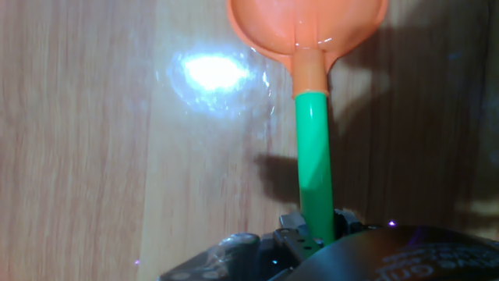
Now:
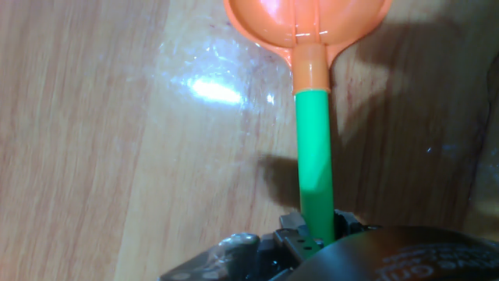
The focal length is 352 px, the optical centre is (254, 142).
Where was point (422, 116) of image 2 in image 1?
[425, 30]
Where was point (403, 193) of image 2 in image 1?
[417, 112]
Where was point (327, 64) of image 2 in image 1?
moved
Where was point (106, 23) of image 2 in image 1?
out of view
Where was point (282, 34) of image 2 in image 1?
moved
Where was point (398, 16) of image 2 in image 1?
out of view
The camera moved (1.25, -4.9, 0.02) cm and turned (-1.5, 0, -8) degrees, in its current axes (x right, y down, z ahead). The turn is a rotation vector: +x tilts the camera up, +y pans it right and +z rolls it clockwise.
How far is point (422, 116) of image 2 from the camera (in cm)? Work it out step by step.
In image 1: (425, 30)
Lens distortion: small
With the camera's turn undone = (425, 30) rotated by (1.5, 0, 8) degrees = (441, 45)
Disparity in y = 45 - 116 = -71 px
Pixels from centre = 45 - 142 = -97 px
Depth = (focal length * move down - pixels from centre * move ahead) / disparity = (352 * (-4.9) - (-97) * 0.02) / (-71) = (-1724.8 - (-1.94)) / (-71) = -1722.86 / (-71) = 24.3 cm
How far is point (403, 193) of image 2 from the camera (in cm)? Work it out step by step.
In image 1: (417, 112)
Lens distortion: small
With the camera's turn undone = (417, 112) rotated by (1.5, 0, 8) degrees = (421, 126)
Disparity in y = 126 - 193 = -67 px
Pixels from centre = 126 - 142 = -16 px
Depth = (focal length * move down - pixels from centre * move ahead) / disparity = (352 * (-4.9) - (-16) * 0.02) / (-67) = (-1724.8 - (-0.32)) / (-67) = -1724.48 / (-67) = 25.7 cm
